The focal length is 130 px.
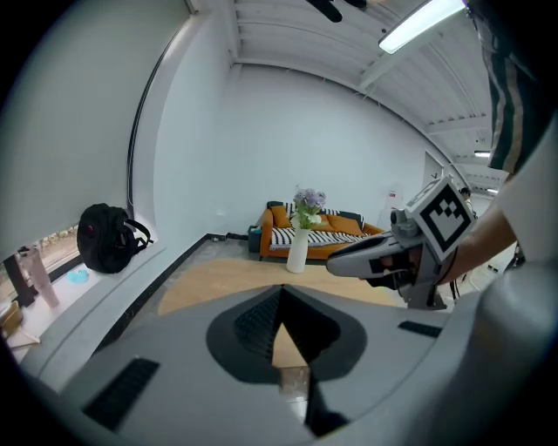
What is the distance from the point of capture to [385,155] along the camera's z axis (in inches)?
67.63

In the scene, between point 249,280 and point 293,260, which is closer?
point 249,280

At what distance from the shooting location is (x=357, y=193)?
1.857 meters

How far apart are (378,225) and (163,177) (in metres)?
2.885

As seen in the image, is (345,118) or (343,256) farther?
(345,118)

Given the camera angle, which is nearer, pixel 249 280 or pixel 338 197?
pixel 249 280

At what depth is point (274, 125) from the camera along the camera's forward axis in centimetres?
151.6

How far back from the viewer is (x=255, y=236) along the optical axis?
1.544m

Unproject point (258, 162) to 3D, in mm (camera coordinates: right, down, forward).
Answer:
(-275, -790, 1632)

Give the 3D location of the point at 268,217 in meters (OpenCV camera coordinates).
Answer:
(-0.111, -0.054, 1.394)

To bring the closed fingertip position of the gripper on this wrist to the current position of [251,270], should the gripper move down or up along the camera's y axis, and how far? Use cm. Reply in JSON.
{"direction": "down", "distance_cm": 18.1}

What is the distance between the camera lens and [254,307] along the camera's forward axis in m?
0.071

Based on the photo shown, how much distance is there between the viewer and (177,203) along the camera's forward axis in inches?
39.12

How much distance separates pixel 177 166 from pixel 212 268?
0.934m

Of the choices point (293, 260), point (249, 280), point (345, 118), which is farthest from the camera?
point (345, 118)

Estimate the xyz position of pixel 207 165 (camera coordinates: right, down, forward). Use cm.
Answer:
(-87.7, -69.8, 141.0)

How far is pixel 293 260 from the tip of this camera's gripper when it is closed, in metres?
0.548

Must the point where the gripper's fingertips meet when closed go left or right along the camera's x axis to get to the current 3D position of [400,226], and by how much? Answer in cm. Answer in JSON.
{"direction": "right", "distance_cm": 14.5}

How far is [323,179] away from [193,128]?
1.660m

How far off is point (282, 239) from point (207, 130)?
4.897 ft

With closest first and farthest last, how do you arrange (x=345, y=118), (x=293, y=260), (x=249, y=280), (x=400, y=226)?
(x=400, y=226), (x=249, y=280), (x=293, y=260), (x=345, y=118)

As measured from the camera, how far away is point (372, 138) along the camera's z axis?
163.7 cm

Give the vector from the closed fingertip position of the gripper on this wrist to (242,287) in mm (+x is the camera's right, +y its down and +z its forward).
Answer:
(-157, 210, 385)

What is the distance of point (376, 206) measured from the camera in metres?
1.937

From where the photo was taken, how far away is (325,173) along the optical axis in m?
1.745

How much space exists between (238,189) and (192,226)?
748 millimetres

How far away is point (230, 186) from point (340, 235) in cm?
154.0
